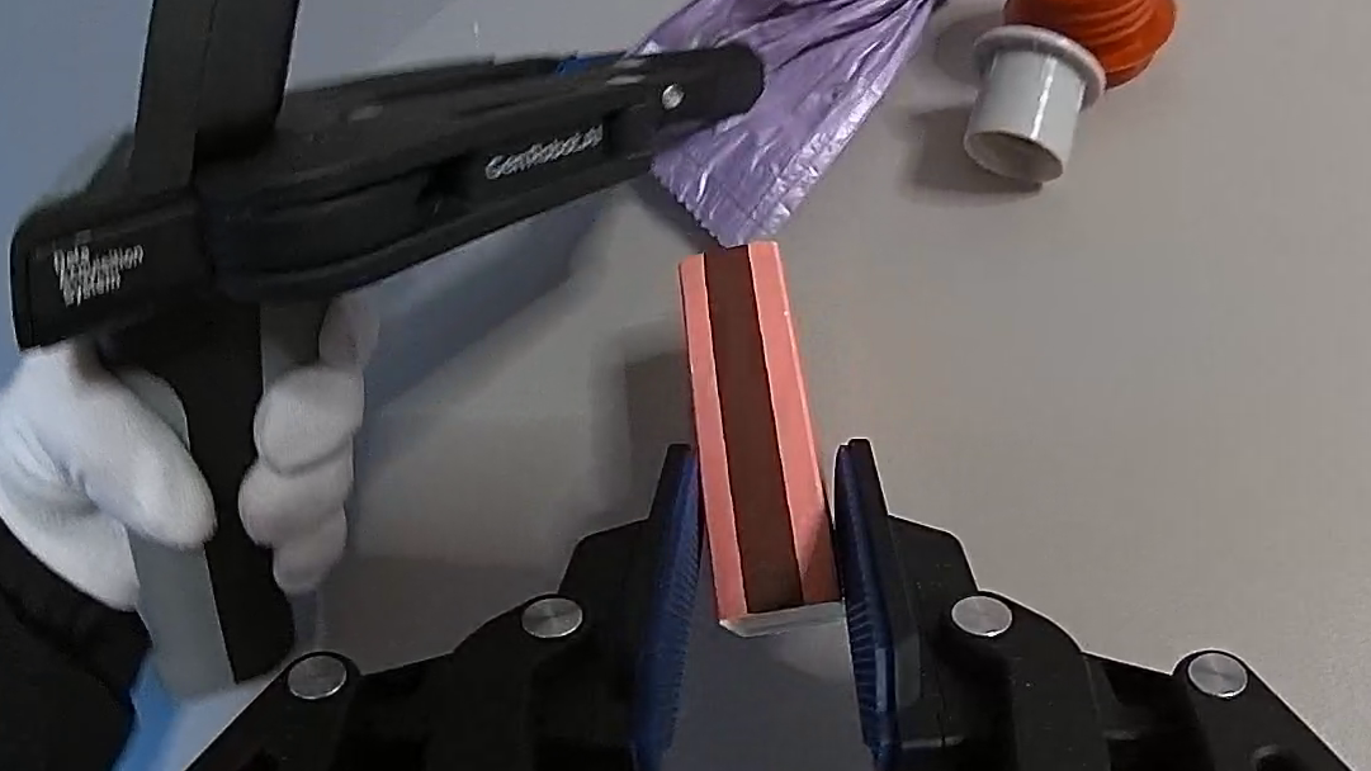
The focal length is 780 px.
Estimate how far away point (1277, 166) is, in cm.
15.2
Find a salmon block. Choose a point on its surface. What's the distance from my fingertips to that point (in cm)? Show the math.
Where the fingertips would meet: at (777, 492), depth ≈ 12.9 cm
Salmon block: at (755, 438), depth ≈ 11.9 cm
Ahead = object depth − fingertip depth = 11.9 − 12.9 = -1.0 cm
Right of the fingertips ≈ -0.4 cm
Down from the fingertips ≈ -1.2 cm
Straight-line distance = √(ahead² + right² + down²) = √((-1.0)² + (-0.4)² + (-1.2)²) = 1.6 cm
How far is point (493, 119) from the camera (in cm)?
11.5
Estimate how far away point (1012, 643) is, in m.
0.073
